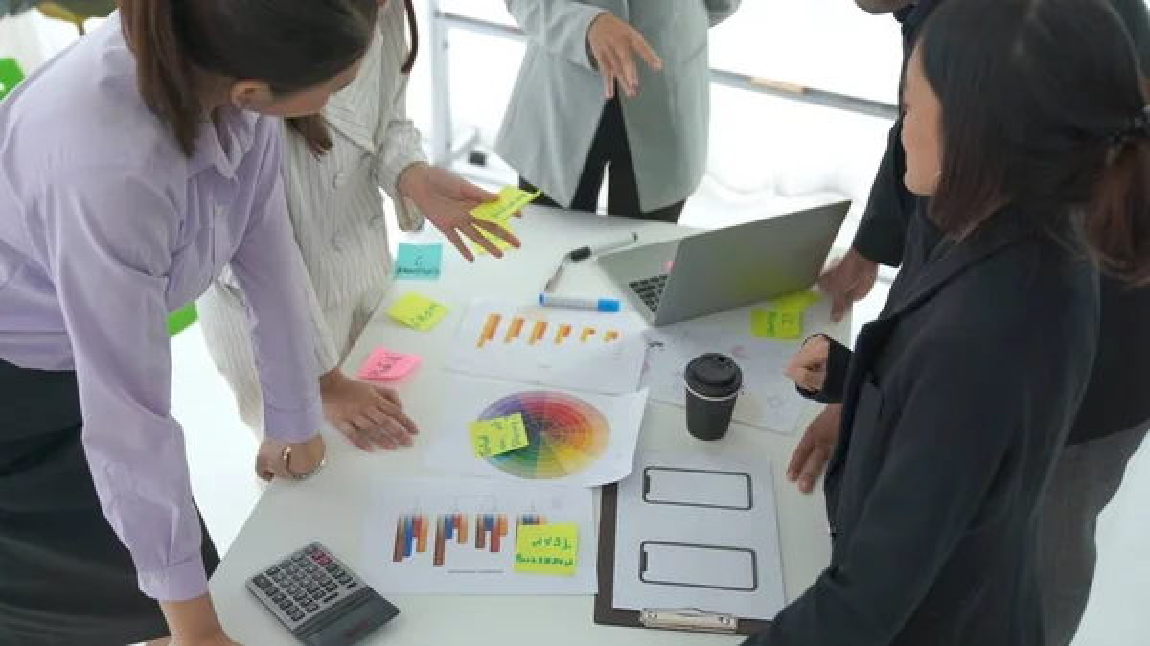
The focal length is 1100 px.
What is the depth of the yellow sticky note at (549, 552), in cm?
126.2
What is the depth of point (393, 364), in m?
1.535
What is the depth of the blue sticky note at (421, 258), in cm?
174.8
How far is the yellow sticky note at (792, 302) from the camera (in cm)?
170.6
